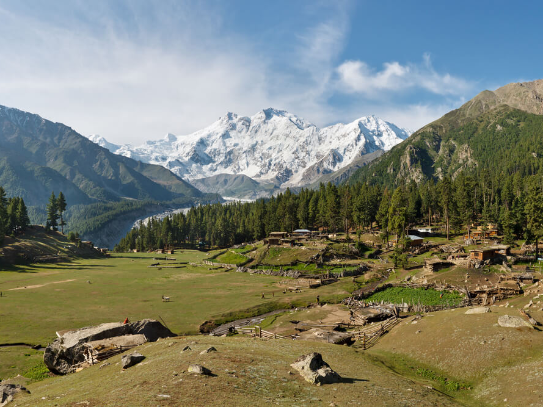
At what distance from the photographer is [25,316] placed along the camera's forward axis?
50152 millimetres

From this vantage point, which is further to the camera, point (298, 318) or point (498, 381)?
point (298, 318)

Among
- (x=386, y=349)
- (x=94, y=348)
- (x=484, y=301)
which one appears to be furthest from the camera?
(x=484, y=301)

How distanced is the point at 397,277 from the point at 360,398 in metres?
67.6

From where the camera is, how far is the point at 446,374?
89.3ft

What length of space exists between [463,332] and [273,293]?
45449 mm

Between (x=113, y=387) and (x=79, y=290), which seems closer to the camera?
(x=113, y=387)

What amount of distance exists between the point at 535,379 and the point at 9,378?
43246 mm

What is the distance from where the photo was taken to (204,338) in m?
32.4

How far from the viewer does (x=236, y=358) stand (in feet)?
72.5

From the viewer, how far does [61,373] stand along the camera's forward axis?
28.7 m

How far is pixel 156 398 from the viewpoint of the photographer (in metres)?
14.7

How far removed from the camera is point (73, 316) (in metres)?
51.0

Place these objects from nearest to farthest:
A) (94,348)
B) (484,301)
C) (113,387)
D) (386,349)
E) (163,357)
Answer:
(113,387) → (163,357) → (94,348) → (386,349) → (484,301)

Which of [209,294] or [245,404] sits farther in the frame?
[209,294]

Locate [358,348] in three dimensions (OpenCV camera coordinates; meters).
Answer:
(10.34, 17.36, 38.34)

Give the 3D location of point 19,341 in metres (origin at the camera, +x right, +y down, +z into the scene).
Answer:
(-31.36, 17.22, 40.08)

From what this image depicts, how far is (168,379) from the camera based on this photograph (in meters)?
17.4

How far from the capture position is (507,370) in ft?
82.8

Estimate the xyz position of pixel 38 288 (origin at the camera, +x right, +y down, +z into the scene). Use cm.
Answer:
(-5217, 1922, 7211)

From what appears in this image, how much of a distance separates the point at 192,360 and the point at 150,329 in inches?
605

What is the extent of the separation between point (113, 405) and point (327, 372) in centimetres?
1204

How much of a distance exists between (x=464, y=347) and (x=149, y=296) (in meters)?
57.6
